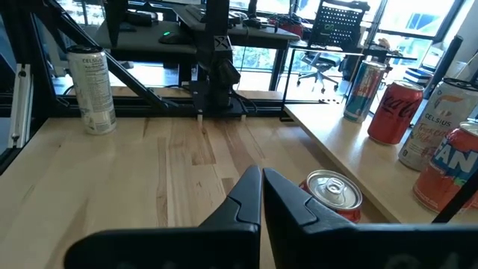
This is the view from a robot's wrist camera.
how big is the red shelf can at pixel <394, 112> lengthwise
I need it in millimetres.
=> close to 125mm
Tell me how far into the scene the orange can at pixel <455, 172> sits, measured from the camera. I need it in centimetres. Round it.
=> Its depth is about 31cm.
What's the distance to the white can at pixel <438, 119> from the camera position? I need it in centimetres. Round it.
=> I'd say 38cm.
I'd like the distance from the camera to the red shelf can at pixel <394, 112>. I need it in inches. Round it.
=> Somewhere near 18in.
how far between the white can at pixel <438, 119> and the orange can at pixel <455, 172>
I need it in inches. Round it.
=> About 4in apart.
